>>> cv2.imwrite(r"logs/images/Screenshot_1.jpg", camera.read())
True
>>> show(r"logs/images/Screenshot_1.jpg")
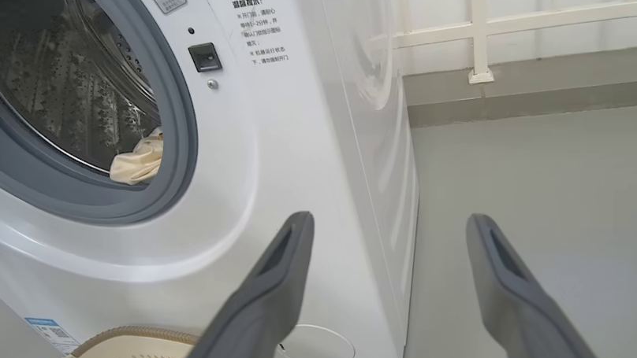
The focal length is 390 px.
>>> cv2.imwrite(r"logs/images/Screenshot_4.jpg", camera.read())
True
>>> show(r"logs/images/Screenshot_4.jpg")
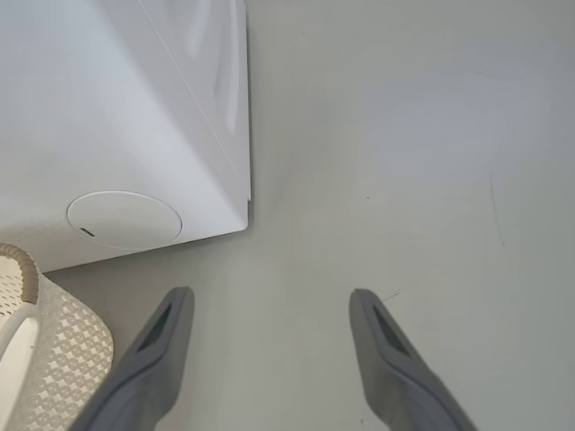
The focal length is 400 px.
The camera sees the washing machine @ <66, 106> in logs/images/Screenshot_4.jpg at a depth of 25.0 centimetres.
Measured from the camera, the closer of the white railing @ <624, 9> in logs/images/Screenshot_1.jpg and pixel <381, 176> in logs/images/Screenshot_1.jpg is pixel <381, 176> in logs/images/Screenshot_1.jpg.
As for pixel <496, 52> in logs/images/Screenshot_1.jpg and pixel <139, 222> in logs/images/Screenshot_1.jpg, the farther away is pixel <496, 52> in logs/images/Screenshot_1.jpg.
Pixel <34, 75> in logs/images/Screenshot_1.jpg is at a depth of 54.6 centimetres.
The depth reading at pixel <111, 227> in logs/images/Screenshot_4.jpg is 38.1 centimetres.
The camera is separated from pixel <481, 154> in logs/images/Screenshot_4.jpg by 40.1 centimetres.
